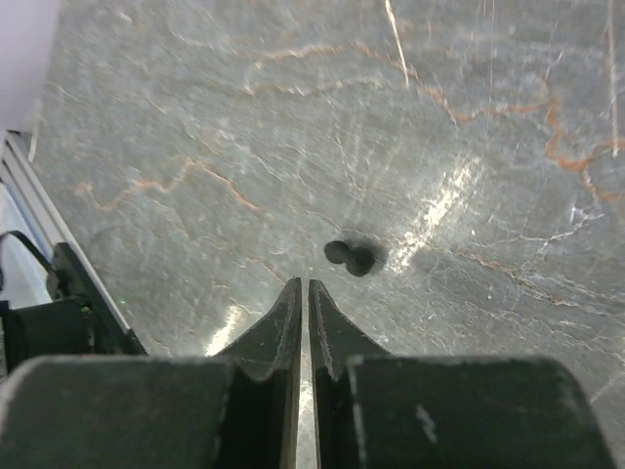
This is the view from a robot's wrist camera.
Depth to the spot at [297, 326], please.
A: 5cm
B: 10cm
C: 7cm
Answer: B
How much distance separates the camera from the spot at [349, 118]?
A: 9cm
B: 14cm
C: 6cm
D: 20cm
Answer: D
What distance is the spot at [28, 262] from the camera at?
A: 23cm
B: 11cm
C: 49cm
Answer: C
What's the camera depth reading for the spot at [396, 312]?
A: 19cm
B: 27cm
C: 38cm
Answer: A
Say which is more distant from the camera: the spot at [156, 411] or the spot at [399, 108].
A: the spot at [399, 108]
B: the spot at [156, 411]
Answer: A
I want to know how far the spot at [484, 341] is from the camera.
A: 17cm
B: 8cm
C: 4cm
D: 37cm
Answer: A
